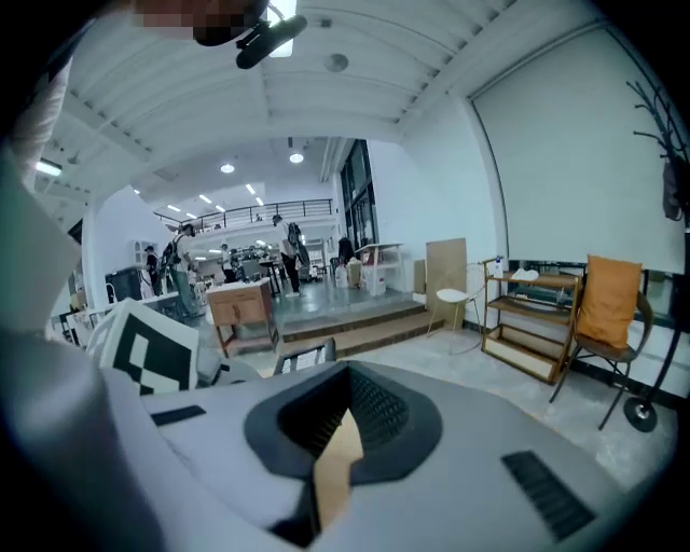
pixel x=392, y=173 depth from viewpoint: 8.2 ft
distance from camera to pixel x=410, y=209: 7.5 ft
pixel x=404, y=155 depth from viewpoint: 6.8 ft
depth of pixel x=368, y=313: 6.6 ft
